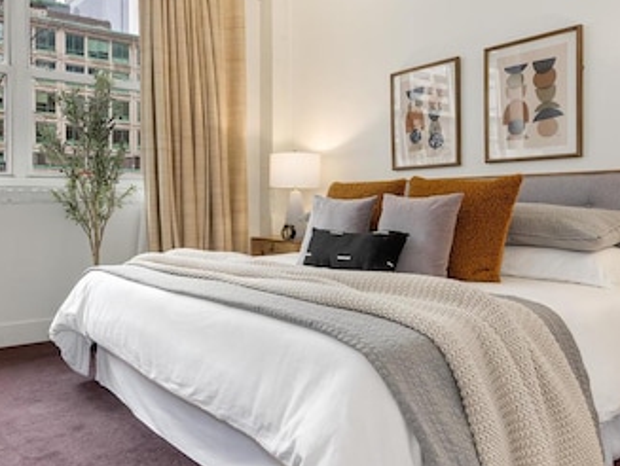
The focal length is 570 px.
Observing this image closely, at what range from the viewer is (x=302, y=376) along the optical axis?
55.3 inches

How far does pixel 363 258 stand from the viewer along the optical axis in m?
2.51

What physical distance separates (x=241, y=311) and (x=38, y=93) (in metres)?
2.90

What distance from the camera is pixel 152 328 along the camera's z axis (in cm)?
197

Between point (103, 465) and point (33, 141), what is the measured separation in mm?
2567

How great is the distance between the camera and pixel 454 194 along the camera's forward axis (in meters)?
2.66

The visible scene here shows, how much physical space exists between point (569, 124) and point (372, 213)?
1.07 meters

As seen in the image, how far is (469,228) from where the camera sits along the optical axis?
8.40 ft

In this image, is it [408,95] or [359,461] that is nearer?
[359,461]

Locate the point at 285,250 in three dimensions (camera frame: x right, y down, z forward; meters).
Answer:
(-0.18, 0.12, 3.88)

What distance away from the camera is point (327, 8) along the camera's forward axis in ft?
14.0

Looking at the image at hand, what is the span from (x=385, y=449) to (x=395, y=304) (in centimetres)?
45

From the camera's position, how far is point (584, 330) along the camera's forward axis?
1.89 metres

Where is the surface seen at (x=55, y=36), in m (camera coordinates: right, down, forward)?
(-1.82, -1.40, 3.85)

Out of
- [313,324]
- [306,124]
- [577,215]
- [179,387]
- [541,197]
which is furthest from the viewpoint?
[306,124]

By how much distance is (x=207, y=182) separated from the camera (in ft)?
13.6

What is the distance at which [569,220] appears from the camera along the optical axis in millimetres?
2455

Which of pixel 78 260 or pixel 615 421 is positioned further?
pixel 78 260

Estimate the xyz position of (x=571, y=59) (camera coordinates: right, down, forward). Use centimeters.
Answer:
(128, -86, 289)

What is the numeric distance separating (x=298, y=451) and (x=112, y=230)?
9.93 ft

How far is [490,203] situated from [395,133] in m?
1.39

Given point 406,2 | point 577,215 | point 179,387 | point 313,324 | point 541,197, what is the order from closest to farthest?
point 313,324 → point 179,387 → point 577,215 → point 541,197 → point 406,2

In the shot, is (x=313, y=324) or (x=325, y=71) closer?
(x=313, y=324)
